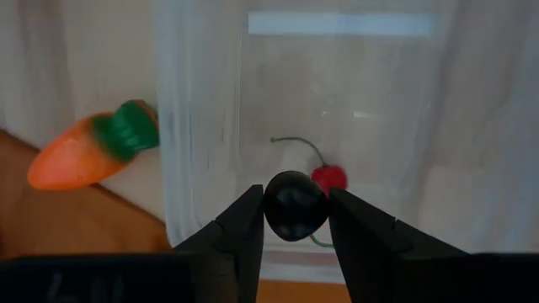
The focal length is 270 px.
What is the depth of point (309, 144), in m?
0.187
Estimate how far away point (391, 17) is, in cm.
16.6
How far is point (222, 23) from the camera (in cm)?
16.9
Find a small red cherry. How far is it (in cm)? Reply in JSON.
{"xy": [328, 175], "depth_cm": 17.7}
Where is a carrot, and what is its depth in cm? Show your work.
Position in the image: (93, 151)
Opposite edges: (28, 181), (156, 117)
Size in the image = √((156 − 28)² + (181 − 117)²) = 143 px
Physical size ≈ 8.9 cm
Depth = focal length × physical size ÷ size in the image = 270 × 8.9 ÷ 143 = 16.8 cm
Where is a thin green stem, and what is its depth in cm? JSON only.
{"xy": [274, 140], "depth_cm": 18.7}
